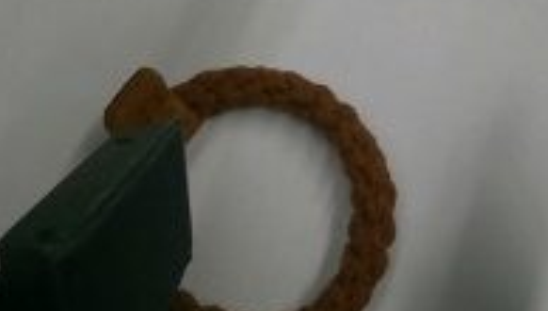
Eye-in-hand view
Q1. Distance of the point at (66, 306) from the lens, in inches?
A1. 2.5 in

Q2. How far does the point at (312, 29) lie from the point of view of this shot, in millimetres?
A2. 134 mm

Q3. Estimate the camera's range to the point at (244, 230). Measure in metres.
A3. 0.119 m

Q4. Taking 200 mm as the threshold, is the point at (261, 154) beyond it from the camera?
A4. Nope

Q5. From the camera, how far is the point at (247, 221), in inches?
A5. 4.7 in

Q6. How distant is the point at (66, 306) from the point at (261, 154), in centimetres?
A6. 6.5 cm

